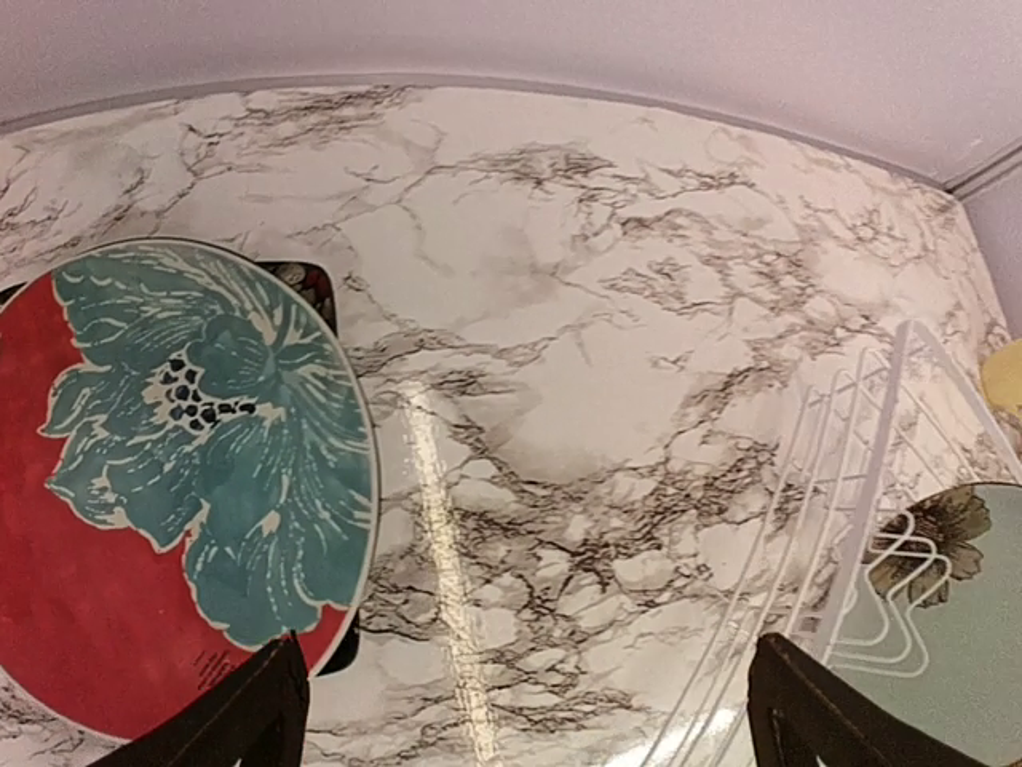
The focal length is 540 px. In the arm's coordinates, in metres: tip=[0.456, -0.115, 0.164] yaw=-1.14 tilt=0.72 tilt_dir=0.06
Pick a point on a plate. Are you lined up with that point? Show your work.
Plate: pixel (189, 451)
Going straight down, the gripper lands at: (424, 583)
Gap right in the picture ≈ -0.107 m
Gap up in the picture ≈ 0.056 m
Picture right, in the arm's axes = (cos(yaw), sin(yaw)) = (cos(-1.14), sin(-1.14)) = (0.418, -0.909)
Picture up, in the arm's axes = (-sin(yaw), cos(yaw)) = (0.909, 0.418)
Move = gap right × picture right + gap up × picture up = -0.107 × (0.418, -0.909) + 0.056 × (0.909, 0.418) = (0.006, 0.121) m
New position = tip + move = (0.456, -0.115) + (0.006, 0.121) = (0.462, 0.006) m
Length of the move = √(0.006² + 0.121²) = 0.121 m
Lined up (within 0.02 m)? 0.121 ≥ 0.02, so no
